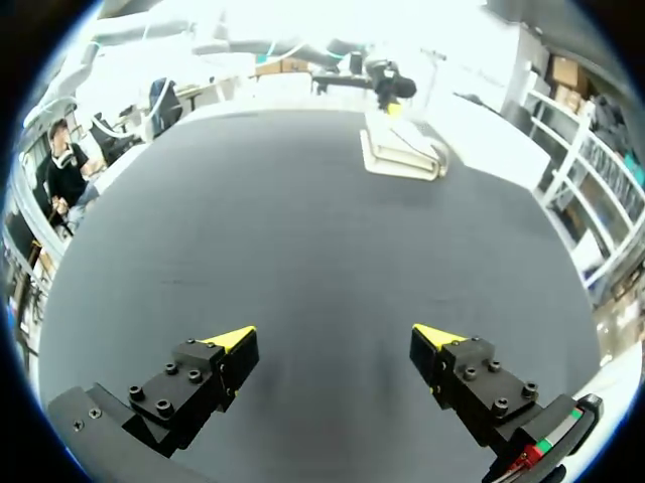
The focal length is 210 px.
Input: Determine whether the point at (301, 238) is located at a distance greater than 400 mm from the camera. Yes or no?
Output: no
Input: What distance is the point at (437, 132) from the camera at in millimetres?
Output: 579 mm
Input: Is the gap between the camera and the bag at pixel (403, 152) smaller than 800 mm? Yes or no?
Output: yes
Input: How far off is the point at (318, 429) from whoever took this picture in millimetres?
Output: 133 mm
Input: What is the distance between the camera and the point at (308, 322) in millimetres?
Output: 195 mm
